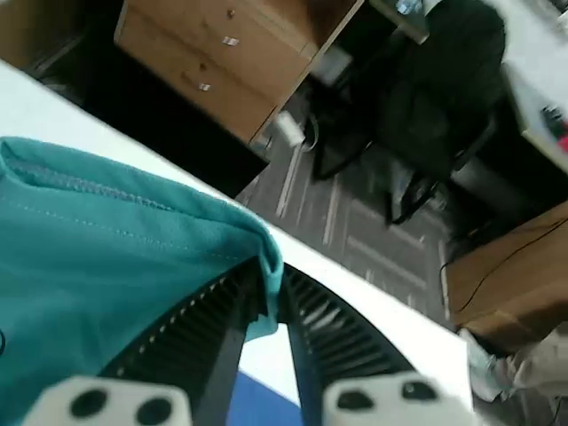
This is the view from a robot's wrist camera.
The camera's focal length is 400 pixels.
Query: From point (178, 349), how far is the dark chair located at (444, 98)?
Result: Somewhere around 1.91 metres.
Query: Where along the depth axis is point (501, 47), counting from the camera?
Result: I'd estimate 1.68 metres.
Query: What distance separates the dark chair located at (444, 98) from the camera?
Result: 1.79 metres from the camera.
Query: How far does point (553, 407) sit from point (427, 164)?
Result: Somewhere around 1.26 metres.
